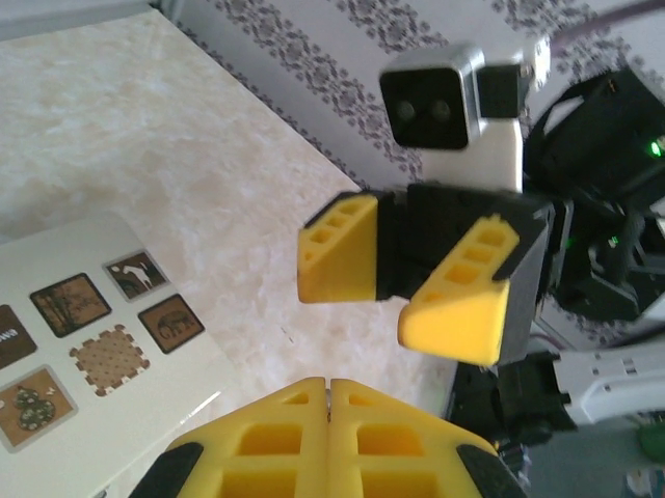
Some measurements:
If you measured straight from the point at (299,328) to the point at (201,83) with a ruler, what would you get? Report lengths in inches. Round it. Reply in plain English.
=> Measured in 3D, the distance from the point at (299,328) to the point at (201,83) is 16 inches.
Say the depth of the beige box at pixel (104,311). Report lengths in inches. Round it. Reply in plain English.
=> From the lens, the beige box at pixel (104,311) is about 12 inches away.
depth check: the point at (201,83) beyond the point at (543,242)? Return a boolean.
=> true
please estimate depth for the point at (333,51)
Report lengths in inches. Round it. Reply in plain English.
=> The point at (333,51) appears at a camera distance of 26 inches.
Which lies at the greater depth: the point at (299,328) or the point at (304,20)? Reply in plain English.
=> Of the point at (299,328) and the point at (304,20), the one farther from the camera is the point at (304,20).
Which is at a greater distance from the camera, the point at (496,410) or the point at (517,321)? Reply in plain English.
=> Of the point at (496,410) and the point at (517,321), the one with the larger depth is the point at (496,410).
